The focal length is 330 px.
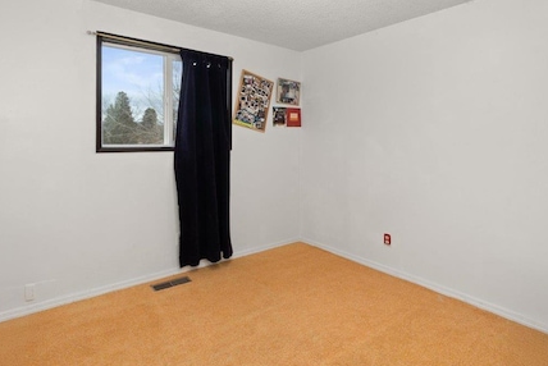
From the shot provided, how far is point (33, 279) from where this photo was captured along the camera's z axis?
2.46 metres

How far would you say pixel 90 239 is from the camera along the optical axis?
2.69 metres

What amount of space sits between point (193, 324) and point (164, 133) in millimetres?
1673

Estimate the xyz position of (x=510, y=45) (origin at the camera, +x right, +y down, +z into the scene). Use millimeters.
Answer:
(1681, -992, 2287)

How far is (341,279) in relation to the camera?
123 inches

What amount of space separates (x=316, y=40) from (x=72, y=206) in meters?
2.83

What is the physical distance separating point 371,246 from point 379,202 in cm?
45

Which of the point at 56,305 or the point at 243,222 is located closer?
the point at 56,305

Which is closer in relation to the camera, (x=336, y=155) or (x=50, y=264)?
(x=50, y=264)

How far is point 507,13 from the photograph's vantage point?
89.4 inches

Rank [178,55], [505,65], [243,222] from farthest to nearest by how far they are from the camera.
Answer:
[243,222]
[178,55]
[505,65]

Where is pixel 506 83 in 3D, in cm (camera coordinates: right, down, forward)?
(167, -73, 234)

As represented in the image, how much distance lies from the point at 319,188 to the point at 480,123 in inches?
71.4

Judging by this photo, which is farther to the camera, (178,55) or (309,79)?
(309,79)

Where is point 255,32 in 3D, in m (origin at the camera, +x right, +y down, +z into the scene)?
(-0.19, -1.55, 3.22)

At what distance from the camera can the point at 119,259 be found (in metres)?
2.86

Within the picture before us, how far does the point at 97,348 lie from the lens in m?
2.10

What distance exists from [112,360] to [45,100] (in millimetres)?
1823

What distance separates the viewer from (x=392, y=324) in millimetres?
2409

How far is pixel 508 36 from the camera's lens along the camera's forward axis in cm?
229

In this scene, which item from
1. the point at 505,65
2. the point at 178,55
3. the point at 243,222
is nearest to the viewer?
the point at 505,65

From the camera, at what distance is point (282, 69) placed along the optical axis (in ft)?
12.4

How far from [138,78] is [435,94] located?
260 centimetres
